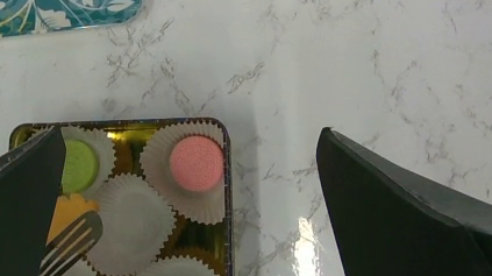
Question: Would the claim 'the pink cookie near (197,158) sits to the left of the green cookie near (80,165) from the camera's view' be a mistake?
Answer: Yes.

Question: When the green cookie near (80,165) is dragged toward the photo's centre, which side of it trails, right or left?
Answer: Left.

